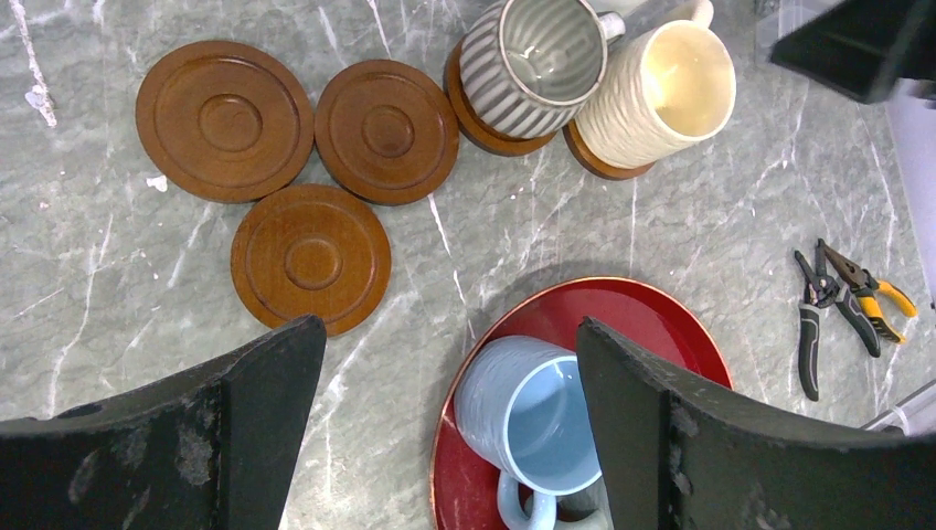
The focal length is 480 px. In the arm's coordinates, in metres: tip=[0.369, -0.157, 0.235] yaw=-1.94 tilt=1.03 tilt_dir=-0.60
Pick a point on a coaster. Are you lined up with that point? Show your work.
Coaster: pixel (225, 122)
Going straight down, the gripper lands at: (357, 318)
Offset right in the image ≈ -0.094 m
Offset up in the image ≈ 0.132 m
Image right, in the arm's axes = (cos(yaw), sin(yaw)) = (cos(-1.94), sin(-1.94)) = (-0.361, -0.933)
Image up, in the arm's axes = (-sin(yaw), cos(yaw)) = (0.933, -0.361)
Move = offset right * image right + offset up * image up = -0.094 * (-0.361, -0.933) + 0.132 * (0.933, -0.361) = (0.157, 0.040) m
New position = tip + move = (0.369, -0.157) + (0.157, 0.040) = (0.526, -0.117) m
Length of the move = sqrt(0.157^2 + 0.040^2) = 0.162 m
Lined up (within 0.02 m)? 0.162 >= 0.02, so no
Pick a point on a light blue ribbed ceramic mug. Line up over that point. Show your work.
Light blue ribbed ceramic mug: pixel (534, 452)
Going straight down, the gripper lands at: (357, 318)
Offset right in the image ≈ 0.130 m
Offset up in the image ≈ -0.098 m
Image right, in the arm's axes = (cos(yaw), sin(yaw)) = (cos(-1.94), sin(-1.94)) = (-0.361, -0.933)
Image up, in the arm's axes = (-sin(yaw), cos(yaw)) = (0.933, -0.361)
Move = offset right * image right + offset up * image up = 0.130 * (-0.361, -0.933) + (-0.098) * (0.933, -0.361) = (-0.138, -0.086) m
New position = tip + move = (0.369, -0.157) + (-0.138, -0.086) = (0.231, -0.243) m
Length of the move = sqrt((-0.138)^2 + (-0.086)^2) = 0.163 m
Lined up before the move (within 0.02 m)? 0.163 >= 0.02, so no
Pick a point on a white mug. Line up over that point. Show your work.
White mug: pixel (645, 105)
Going straight down, the gripper lands at: (357, 318)
Offset right in the image ≈ 0.186 m
Offset up in the image ≈ 0.154 m
Image right, in the arm's axes = (cos(yaw), sin(yaw)) = (cos(-1.94), sin(-1.94)) = (-0.361, -0.933)
Image up, in the arm's axes = (-sin(yaw), cos(yaw)) = (0.933, -0.361)
Move = offset right * image right + offset up * image up = 0.186 * (-0.361, -0.933) + 0.154 * (0.933, -0.361) = (0.077, -0.229) m
New position = tip + move = (0.369, -0.157) + (0.077, -0.229) = (0.446, -0.386) m
Length of the move = sqrt(0.077^2 + (-0.229)^2) = 0.242 m
Lined up before the move (within 0.02 m)? 0.242 >= 0.02, so no
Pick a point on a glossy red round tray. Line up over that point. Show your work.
Glossy red round tray: pixel (635, 308)
Going straight down, the gripper lands at: (357, 318)
Offset right in the image ≈ 0.250 m
Offset up in the image ≈ 0.012 m
Image right, in the arm's axes = (cos(yaw), sin(yaw)) = (cos(-1.94), sin(-1.94)) = (-0.361, -0.933)
Image up, in the arm's axes = (-sin(yaw), cos(yaw)) = (0.933, -0.361)
Move = offset right * image right + offset up * image up = 0.250 * (-0.361, -0.933) + 0.012 * (0.933, -0.361) = (-0.079, -0.238) m
New position = tip + move = (0.369, -0.157) + (-0.079, -0.238) = (0.290, -0.395) m
Length of the move = sqrt((-0.079)^2 + (-0.238)^2) = 0.251 m
Lined up before the move (within 0.02 m)? 0.251 >= 0.02, so no
